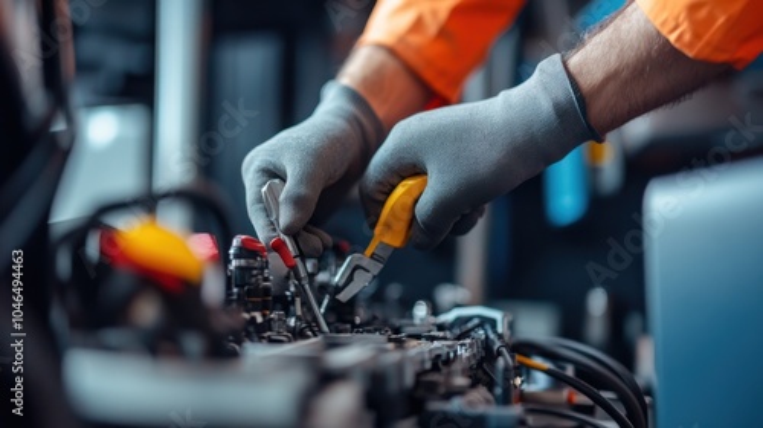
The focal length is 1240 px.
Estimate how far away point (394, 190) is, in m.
1.162
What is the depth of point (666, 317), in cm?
122.5
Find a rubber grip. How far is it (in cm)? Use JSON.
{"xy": [397, 214], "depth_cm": 113.1}
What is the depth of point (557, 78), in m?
1.105
